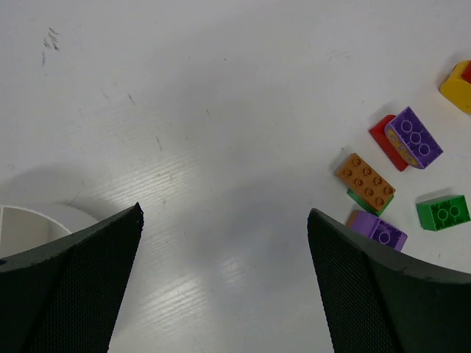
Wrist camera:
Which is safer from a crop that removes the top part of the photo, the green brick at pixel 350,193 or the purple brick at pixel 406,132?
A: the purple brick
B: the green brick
B
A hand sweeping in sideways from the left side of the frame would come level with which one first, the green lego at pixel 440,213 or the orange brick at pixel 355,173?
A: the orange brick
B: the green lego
A
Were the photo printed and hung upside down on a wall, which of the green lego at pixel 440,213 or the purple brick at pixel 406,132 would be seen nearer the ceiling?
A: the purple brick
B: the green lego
B
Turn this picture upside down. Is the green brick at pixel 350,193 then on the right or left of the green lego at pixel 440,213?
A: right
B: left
A
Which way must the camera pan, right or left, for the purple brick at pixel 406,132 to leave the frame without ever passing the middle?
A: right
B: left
B
